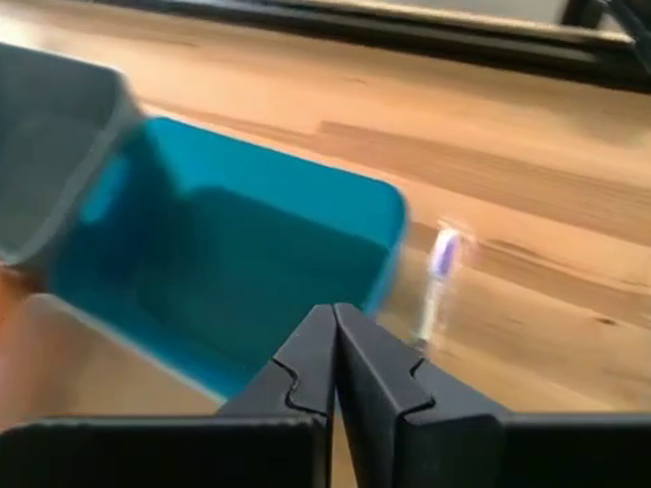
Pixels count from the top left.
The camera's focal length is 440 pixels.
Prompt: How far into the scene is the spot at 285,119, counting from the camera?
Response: 33.5 centimetres

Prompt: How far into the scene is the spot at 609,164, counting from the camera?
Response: 27.1 centimetres

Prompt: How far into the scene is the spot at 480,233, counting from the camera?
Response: 27.3 centimetres

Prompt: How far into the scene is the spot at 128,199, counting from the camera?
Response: 28.8 centimetres

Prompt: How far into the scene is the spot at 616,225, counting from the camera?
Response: 25.8 centimetres

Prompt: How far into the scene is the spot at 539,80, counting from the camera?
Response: 29.9 centimetres

